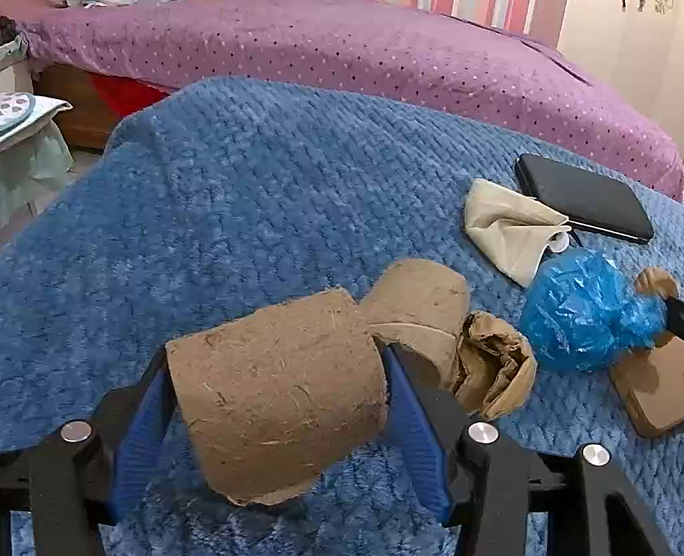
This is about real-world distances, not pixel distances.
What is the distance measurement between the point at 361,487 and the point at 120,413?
10.0 centimetres

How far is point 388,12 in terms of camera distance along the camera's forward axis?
147.0 cm

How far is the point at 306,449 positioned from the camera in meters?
0.10

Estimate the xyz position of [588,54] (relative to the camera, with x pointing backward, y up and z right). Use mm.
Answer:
(-1768, 1197, 1460)

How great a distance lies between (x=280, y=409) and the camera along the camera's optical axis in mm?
100

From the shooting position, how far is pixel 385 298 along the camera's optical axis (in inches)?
6.75

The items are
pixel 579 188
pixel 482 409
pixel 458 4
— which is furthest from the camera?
pixel 458 4

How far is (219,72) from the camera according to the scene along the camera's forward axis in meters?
0.90

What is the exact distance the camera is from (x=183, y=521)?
0.11m

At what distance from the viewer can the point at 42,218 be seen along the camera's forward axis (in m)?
0.21

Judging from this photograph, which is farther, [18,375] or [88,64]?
[88,64]

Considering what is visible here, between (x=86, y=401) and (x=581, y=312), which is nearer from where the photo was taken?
(x=86, y=401)

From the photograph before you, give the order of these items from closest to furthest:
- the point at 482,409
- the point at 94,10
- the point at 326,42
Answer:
the point at 482,409 < the point at 326,42 < the point at 94,10

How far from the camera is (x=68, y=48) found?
862mm

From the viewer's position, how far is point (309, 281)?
214mm

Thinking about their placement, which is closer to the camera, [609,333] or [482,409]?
[482,409]

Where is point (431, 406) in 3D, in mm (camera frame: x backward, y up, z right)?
(-90, -29, 21)

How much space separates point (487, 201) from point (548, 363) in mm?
125

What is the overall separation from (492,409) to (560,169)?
11.46 inches

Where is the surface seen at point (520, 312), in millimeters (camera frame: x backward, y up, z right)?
(-230, -22, 107)

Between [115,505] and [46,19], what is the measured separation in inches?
57.60

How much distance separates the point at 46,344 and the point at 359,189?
220 mm

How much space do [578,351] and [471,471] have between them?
141 millimetres
